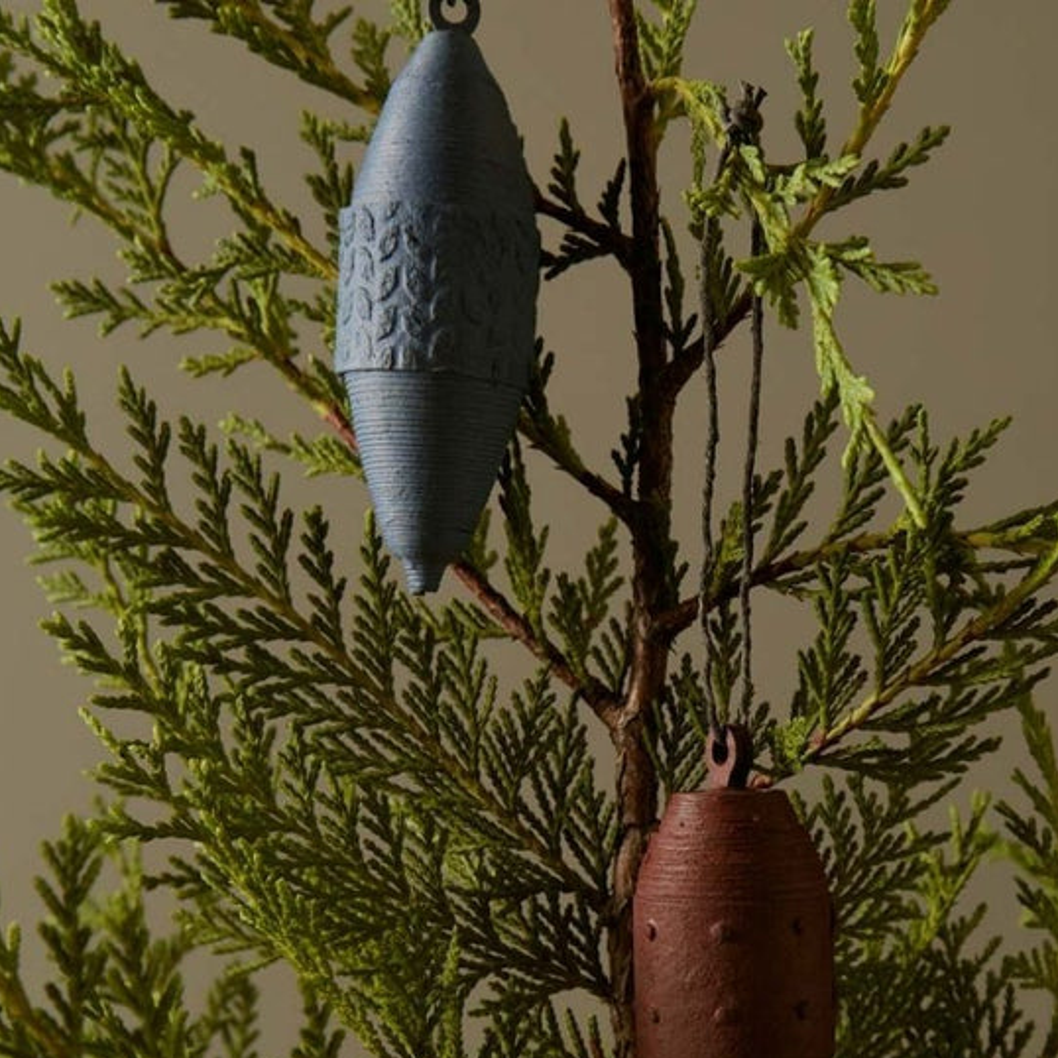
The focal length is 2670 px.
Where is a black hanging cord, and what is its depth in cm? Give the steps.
Location: (734, 136)
Endpoints: (716, 732), (746, 83)
Span in the image = √((746 − 716)² + (732 − 83)²) = 650 px
Physical span ≈ 10.5 cm
Depth = focal length × physical span / span in the image = 2670 × 10.5 / 650 = 43.1 cm
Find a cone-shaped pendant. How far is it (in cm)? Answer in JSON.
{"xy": [734, 1023], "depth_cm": 42.4}
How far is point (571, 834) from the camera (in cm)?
50.4
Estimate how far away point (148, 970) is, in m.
0.43
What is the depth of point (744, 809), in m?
0.43
